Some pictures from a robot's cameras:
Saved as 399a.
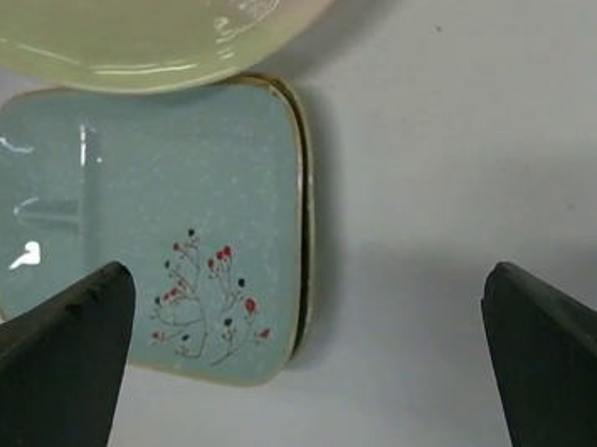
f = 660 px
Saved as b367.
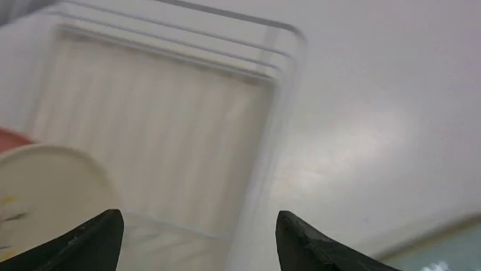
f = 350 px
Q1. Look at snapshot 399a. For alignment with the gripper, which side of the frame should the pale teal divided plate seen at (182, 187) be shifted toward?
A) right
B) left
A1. A

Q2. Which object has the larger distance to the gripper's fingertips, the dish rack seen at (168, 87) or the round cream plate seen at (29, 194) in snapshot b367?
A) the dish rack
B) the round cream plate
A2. A

